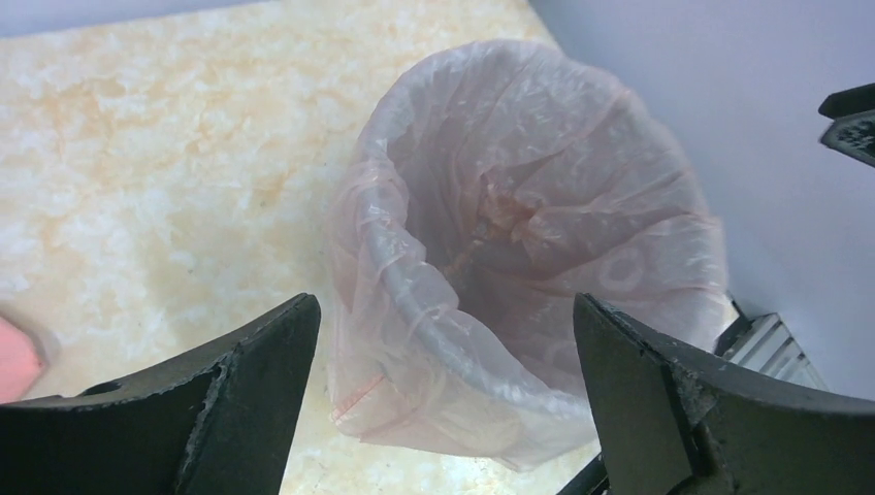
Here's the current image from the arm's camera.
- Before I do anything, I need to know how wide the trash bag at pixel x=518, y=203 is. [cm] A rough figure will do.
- Around 26 centimeters across.
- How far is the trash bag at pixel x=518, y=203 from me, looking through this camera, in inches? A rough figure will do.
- It's 17 inches away.
